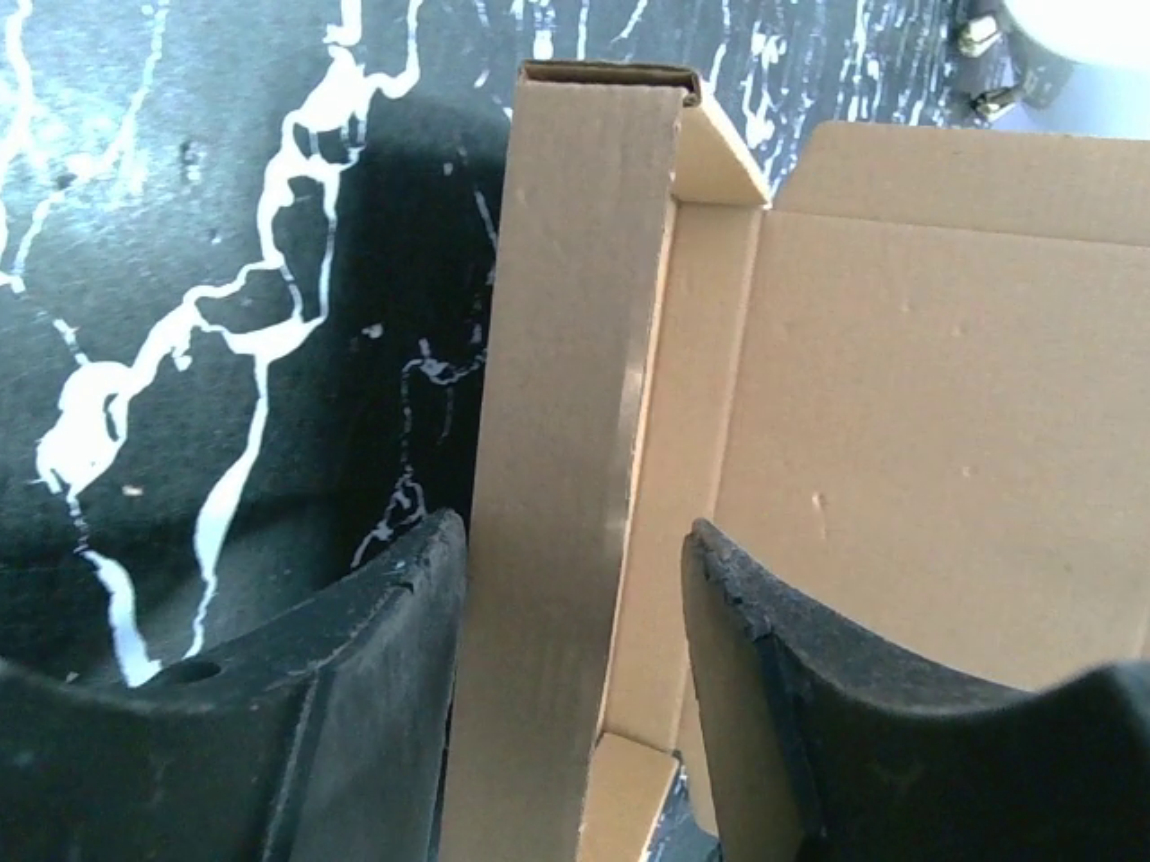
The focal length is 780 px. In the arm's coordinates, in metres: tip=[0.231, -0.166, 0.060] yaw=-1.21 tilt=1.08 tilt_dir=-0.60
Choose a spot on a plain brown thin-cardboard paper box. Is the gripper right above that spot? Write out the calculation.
Plain brown thin-cardboard paper box: pixel (958, 369)
Where the gripper would land: (392, 478)
Error right in the image ≈ 0.103 m
Error up in the image ≈ 0.017 m
Image right, in the arm's axes = (cos(yaw), sin(yaw)) = (cos(-1.21), sin(-1.21)) = (0.353, -0.936)
Image up, in the arm's axes = (-sin(yaw), cos(yaw)) = (0.936, 0.353)
Move = error right × image right + error up × image up = 0.103 × (0.353, -0.936) + 0.017 × (0.936, 0.353) = (0.052, -0.090) m
Goal = tip + move = (0.231, -0.166) + (0.052, -0.090) = (0.283, -0.256) m
Length of the move = √(0.052² + (-0.090)²) = 0.104 m
Lined up (within 0.02 m)? 0.104 ≥ 0.02, so no
